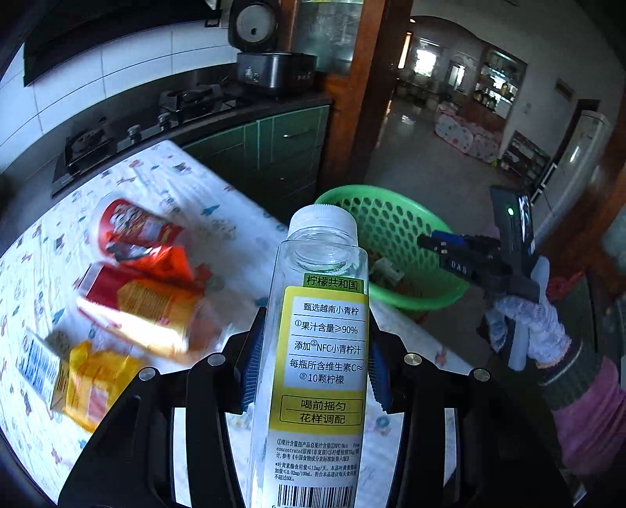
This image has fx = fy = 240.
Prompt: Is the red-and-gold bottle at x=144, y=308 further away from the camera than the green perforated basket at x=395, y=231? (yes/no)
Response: no

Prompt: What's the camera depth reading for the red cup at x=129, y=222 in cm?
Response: 20.4

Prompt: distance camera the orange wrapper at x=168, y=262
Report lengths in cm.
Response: 18.2

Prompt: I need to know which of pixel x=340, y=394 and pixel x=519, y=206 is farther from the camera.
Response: pixel x=519, y=206

